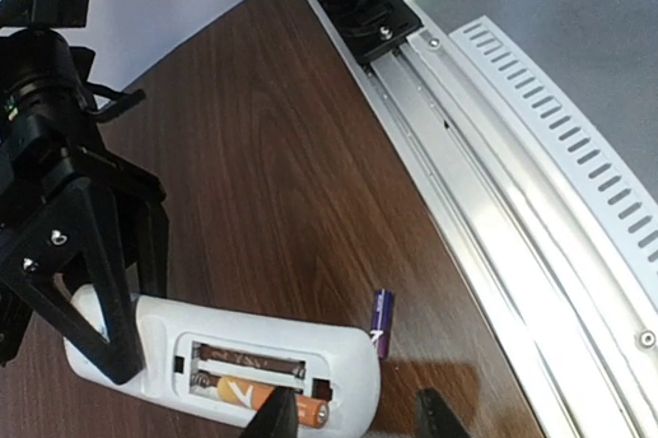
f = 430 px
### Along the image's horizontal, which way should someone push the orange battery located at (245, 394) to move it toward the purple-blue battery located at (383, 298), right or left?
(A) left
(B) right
(B)

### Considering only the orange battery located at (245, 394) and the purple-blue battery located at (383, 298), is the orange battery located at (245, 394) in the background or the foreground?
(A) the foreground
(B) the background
(A)

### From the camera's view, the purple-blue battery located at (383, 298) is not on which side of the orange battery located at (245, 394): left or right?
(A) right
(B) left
(B)

